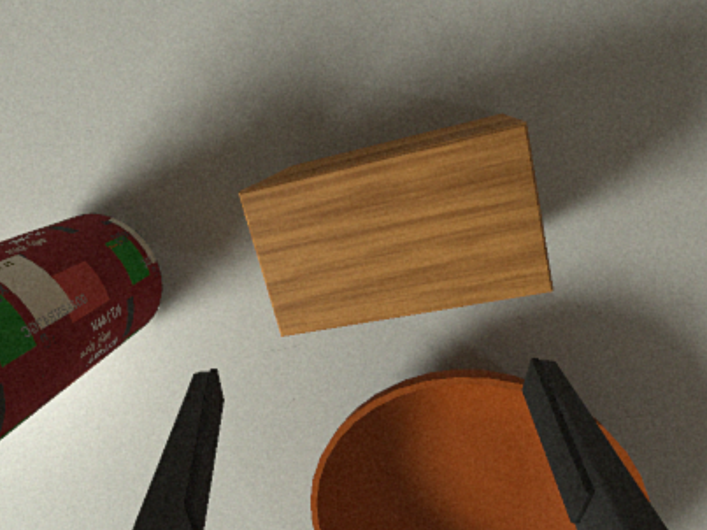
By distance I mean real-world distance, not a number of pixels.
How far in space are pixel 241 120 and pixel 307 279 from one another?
0.328 ft

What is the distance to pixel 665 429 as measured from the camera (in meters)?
0.264

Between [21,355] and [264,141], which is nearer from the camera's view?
[21,355]

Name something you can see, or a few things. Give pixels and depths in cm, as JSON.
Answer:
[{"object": "block", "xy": [402, 227], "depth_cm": 18.0}, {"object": "can", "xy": [4, 334], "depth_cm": 17.7}, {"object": "bowl", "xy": [449, 501], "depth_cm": 28.9}]

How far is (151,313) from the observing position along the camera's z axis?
27.4cm

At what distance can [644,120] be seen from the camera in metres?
0.228

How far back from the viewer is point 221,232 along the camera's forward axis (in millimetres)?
268

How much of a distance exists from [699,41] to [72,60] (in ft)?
0.864

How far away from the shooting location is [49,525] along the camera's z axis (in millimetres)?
344

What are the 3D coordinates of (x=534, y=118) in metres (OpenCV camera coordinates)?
(0.074, -0.060, 0.234)

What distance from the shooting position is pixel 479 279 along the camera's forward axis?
0.595 ft

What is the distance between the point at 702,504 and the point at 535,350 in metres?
0.111

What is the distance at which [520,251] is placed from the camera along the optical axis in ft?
0.580

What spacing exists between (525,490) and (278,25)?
0.248m

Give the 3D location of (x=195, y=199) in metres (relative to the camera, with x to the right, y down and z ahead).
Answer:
(-0.076, -0.032, 0.265)

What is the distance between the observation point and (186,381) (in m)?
0.297
